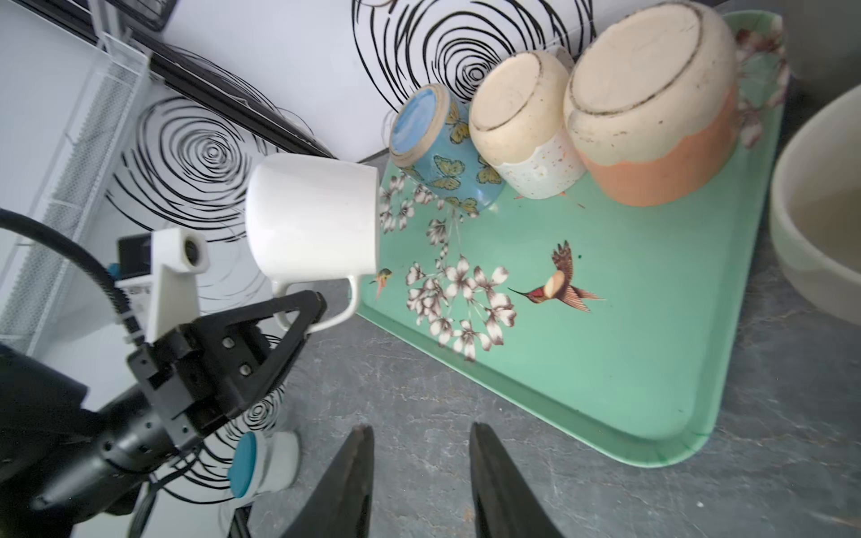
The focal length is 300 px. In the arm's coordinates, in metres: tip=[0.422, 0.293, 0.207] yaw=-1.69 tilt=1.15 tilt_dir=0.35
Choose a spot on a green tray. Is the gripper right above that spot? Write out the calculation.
Green tray: at (620, 370)
Going straight down, the gripper lands at: (606, 441)
Gap right in the picture ≈ 0.018 m
Gap up in the picture ≈ 0.042 m
Picture right, in the arm's axes = (cos(yaw), sin(yaw)) = (cos(-1.69), sin(-1.69)) = (-0.119, -0.993)
Picture up, in the arm's axes = (-sin(yaw), cos(yaw)) = (0.993, -0.119)
Move = gap right × picture right + gap up × picture up = 0.018 × (-0.119, -0.993) + 0.042 × (0.993, -0.119) = (0.040, -0.023) m
Target = tip + move = (0.422, 0.293) + (0.040, -0.023) = (0.462, 0.270) m
Distance to move = √(0.040² + (-0.023)²) = 0.046 m
Lined up (within 0.02 m)? 0.046 ≥ 0.02, so no
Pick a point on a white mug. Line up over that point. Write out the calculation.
White mug: at (312, 198)
Going straight down, the gripper lands at: (606, 441)
Gap right in the picture ≈ -0.076 m
Gap up in the picture ≈ 0.123 m
Picture right, in the arm's axes = (cos(yaw), sin(yaw)) = (cos(-1.69), sin(-1.69)) = (-0.119, -0.993)
Picture up, in the arm's axes = (-sin(yaw), cos(yaw)) = (0.993, -0.119)
Move = gap right × picture right + gap up × picture up = -0.076 × (-0.119, -0.993) + 0.123 × (0.993, -0.119) = (0.131, 0.061) m
Target = tip + move = (0.422, 0.293) + (0.131, 0.061) = (0.553, 0.354) m
Distance to move = √(0.131² + 0.061²) = 0.145 m
Lined up before the move (within 0.02 m)? 0.145 ≥ 0.02, so no
